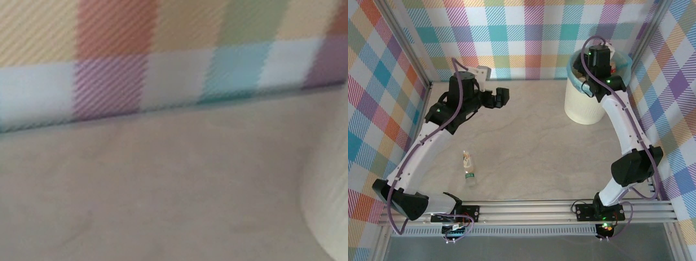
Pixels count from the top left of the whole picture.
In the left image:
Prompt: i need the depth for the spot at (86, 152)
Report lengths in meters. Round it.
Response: ~0.59 m

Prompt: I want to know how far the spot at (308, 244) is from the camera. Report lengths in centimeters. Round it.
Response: ~56 cm

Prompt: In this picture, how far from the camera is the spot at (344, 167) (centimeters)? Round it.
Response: ~50 cm

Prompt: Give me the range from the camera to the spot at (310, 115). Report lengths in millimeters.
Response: ~718 mm

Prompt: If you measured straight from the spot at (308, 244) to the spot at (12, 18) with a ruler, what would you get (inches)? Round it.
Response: ~15 in

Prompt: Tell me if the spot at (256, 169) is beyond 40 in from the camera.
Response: No

